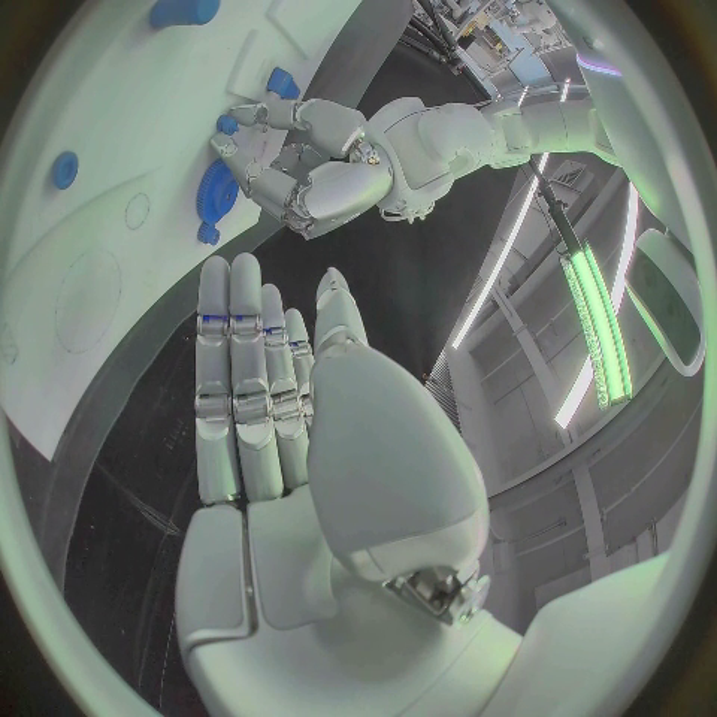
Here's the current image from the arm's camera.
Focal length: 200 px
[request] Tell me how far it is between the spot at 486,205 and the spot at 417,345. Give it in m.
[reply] 0.947 metres.
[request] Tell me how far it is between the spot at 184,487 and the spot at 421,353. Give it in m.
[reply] 1.434 metres.
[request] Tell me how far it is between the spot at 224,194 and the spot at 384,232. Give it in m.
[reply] 1.049 metres.
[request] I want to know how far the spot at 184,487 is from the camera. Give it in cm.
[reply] 46.0 centimetres.
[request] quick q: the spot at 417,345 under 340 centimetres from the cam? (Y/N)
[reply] Y.
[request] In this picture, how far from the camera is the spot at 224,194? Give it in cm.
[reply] 15.8 centimetres.
